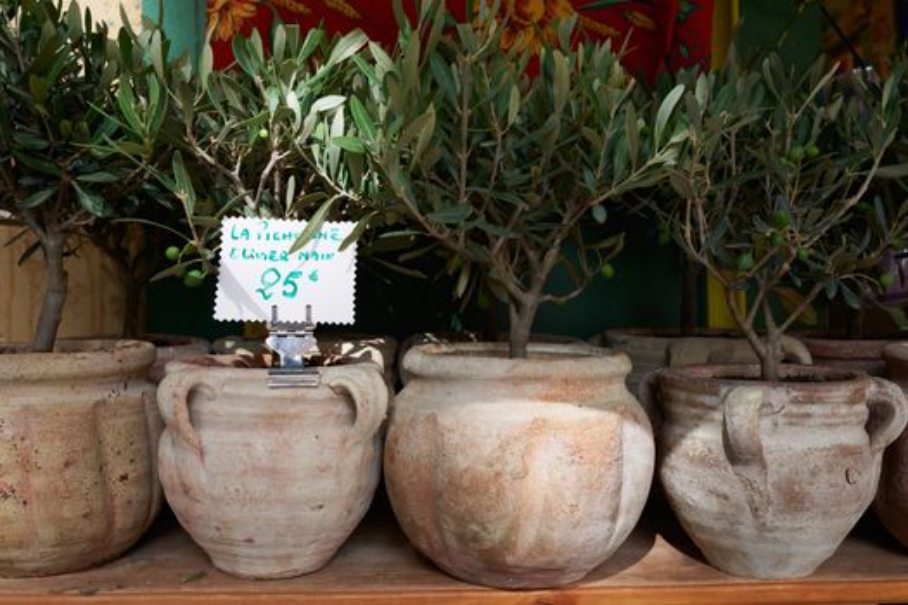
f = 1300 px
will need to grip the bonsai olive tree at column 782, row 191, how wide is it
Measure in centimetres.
20.4 cm.
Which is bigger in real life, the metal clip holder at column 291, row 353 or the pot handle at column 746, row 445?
The pot handle.
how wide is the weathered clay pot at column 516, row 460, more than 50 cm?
No.
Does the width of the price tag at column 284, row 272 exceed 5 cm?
Yes.
